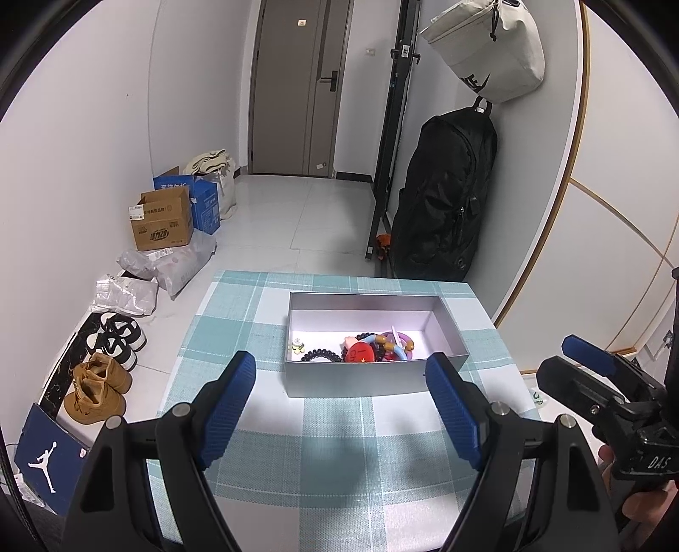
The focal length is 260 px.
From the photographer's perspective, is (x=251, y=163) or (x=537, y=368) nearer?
(x=537, y=368)

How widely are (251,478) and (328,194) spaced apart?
2.06 metres

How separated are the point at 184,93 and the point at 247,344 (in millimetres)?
1602

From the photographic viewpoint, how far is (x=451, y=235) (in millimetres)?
513

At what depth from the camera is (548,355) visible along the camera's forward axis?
0.60m

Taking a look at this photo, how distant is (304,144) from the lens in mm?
2190

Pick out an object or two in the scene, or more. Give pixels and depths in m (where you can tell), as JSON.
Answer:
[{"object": "closed door", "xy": [297, 85], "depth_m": 1.811}, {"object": "black backpack", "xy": [446, 200], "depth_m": 0.474}, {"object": "teal checked tablecloth", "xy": [331, 459], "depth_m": 0.200}, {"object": "black bead bracelet", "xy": [322, 354]}, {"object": "grey open box", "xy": [374, 382], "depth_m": 0.241}]

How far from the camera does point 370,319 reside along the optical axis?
1.052 ft

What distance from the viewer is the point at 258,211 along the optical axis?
64.28 inches

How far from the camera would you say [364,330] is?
33.1 centimetres

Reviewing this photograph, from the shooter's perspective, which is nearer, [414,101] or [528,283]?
[528,283]

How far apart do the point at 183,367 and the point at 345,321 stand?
203 mm

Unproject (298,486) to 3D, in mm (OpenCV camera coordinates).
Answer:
(-34, 168, 175)

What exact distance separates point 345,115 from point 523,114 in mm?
2111

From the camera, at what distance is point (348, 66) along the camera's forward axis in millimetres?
1690

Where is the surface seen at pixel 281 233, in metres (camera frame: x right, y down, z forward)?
(-0.322, -0.313, 1.415)

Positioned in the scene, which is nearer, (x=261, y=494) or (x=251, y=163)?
(x=261, y=494)

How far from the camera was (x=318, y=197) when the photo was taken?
76.05 inches
